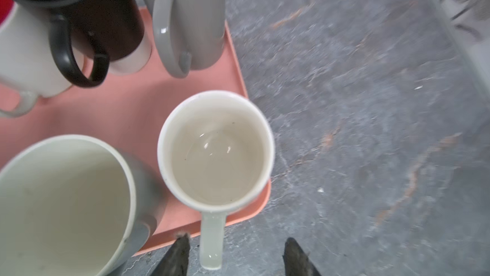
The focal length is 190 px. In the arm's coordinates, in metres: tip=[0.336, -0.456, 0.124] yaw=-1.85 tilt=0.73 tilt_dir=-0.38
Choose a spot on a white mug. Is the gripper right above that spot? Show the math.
White mug: pixel (216, 150)
Where the gripper would land: (224, 217)
Offset right in the image ≈ -0.010 m
Offset up in the image ≈ 0.069 m
Image right, in the arm's axes = (cos(yaw), sin(yaw)) = (cos(-1.85), sin(-1.85)) = (-0.276, -0.961)
Image up, in the arm's axes = (-sin(yaw), cos(yaw)) = (0.961, -0.276)
Move = offset right × image right + offset up × image up = -0.010 × (-0.276, -0.961) + 0.069 × (0.961, -0.276) = (0.069, -0.009) m
New position = tip + move = (0.336, -0.456) + (0.069, -0.009) = (0.405, -0.465) m
Distance to move = √(0.069² + (-0.009)²) = 0.070 m
Lined up (within 0.02 m)? 0.070 ≥ 0.02, so no
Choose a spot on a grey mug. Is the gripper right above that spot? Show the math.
Grey mug: pixel (51, 220)
Where the gripper would land: (224, 217)
Offset right in the image ≈ -0.113 m
Offset up in the image ≈ 0.009 m
Image right, in the arm's axes = (cos(yaw), sin(yaw)) = (cos(-1.85), sin(-1.85)) = (-0.276, -0.961)
Image up, in the arm's axes = (-sin(yaw), cos(yaw)) = (0.961, -0.276)
Move = offset right × image right + offset up × image up = -0.113 × (-0.276, -0.961) + 0.009 × (0.961, -0.276) = (0.040, 0.106) m
New position = tip + move = (0.336, -0.456) + (0.040, 0.106) = (0.376, -0.350) m
Distance to move = √(0.040² + 0.106²) = 0.113 m
Lined up (within 0.02 m)? 0.113 ≥ 0.02, so no
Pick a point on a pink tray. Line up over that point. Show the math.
Pink tray: pixel (124, 109)
Where the gripper would land: (224, 217)
Offset right in the image ≈ -0.120 m
Offset up in the image ≈ 0.112 m
Image right, in the arm's axes = (cos(yaw), sin(yaw)) = (cos(-1.85), sin(-1.85)) = (-0.276, -0.961)
Image up, in the arm's axes = (-sin(yaw), cos(yaw)) = (0.961, -0.276)
Move = offset right × image right + offset up × image up = -0.120 × (-0.276, -0.961) + 0.112 × (0.961, -0.276) = (0.141, 0.084) m
New position = tip + move = (0.336, -0.456) + (0.141, 0.084) = (0.477, -0.372) m
Distance to move = √(0.141² + 0.084²) = 0.164 m
Lined up to begin with (within 0.02 m)? 0.164 ≥ 0.02, so no
